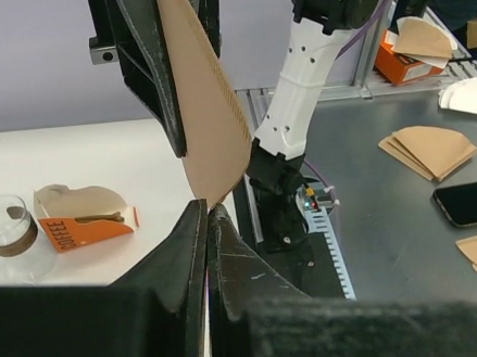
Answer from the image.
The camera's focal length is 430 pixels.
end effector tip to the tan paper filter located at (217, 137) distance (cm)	2.8
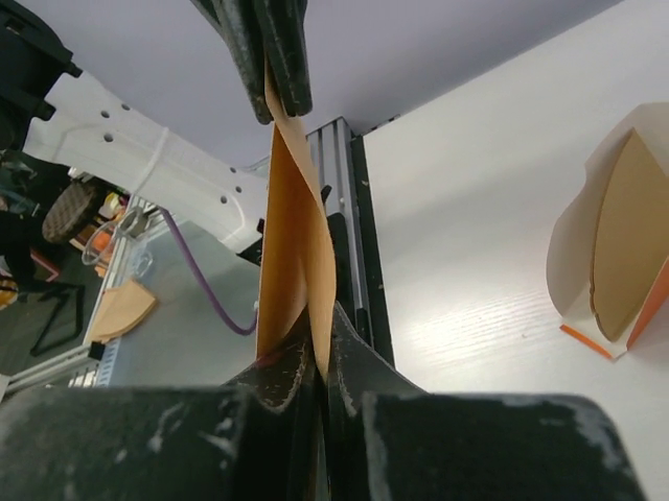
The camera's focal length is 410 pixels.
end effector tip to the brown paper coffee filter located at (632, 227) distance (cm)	27.0
